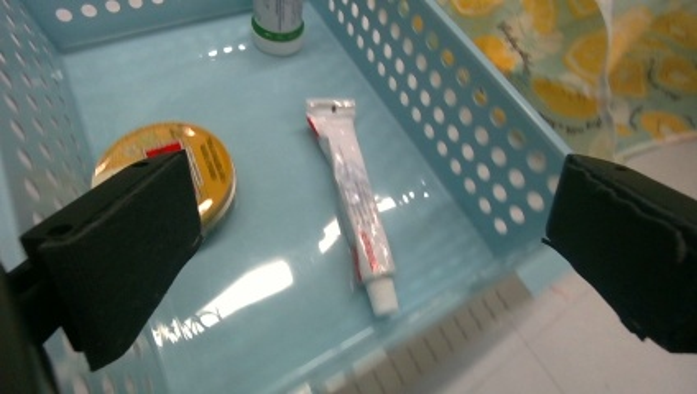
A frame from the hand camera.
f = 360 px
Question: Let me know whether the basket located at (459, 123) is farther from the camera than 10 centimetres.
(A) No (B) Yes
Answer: B

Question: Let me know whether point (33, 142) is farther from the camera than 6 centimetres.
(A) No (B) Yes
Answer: B

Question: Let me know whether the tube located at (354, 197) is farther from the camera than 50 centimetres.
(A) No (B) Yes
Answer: A

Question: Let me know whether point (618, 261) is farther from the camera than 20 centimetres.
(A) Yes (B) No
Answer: B

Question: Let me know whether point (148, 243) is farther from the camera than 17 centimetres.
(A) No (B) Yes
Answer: A

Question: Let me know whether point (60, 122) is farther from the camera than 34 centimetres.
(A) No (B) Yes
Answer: A

